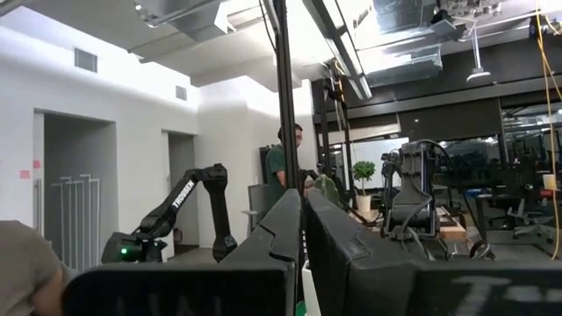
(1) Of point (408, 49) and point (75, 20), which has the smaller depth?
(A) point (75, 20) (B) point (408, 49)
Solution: A
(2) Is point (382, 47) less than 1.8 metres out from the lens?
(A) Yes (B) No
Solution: B
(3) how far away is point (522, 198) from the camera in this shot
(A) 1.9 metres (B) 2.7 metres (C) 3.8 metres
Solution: C
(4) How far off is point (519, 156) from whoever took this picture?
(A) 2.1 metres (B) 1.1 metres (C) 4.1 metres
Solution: C
